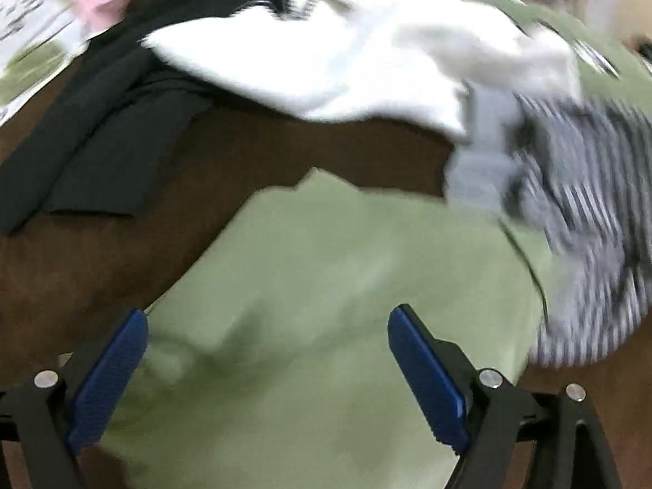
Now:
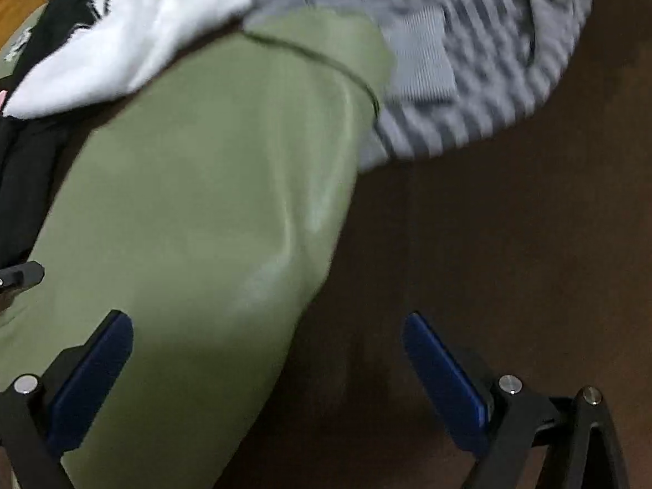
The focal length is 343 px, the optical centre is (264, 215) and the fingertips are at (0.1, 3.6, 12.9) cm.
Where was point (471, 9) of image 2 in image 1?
[597, 266]
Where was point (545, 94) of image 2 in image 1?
[605, 353]
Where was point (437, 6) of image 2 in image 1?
[585, 254]
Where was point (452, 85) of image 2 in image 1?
[570, 325]
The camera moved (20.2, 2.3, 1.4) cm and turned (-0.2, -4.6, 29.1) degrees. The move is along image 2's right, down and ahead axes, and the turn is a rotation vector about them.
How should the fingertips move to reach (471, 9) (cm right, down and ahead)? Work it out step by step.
Match in image 1: (597, 266)
Lens distortion: too large to triangulate
Estimated depth: about 18.9 cm
Right of the camera: about 15.8 cm
Down from the camera: about -15.7 cm
From the fingertips = (right, down, depth) - fingertips = (15.8, -15.7, 18.9) - (0.1, 3.6, 12.9) = (15.7, -19.3, 6.0) cm
Between the fingers? no
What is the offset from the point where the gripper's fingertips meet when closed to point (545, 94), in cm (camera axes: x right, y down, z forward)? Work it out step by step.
Match in image 1: (605, 353)
Lens distortion: too large to triangulate
Estimated depth: about 14.4 cm
Right of the camera: about 17.0 cm
Down from the camera: about -7.3 cm
From the fingertips = (right, down, depth) - fingertips = (17.0, -7.3, 14.4) - (0.1, 3.6, 12.9) = (16.9, -10.9, 1.5) cm
Between the fingers? no
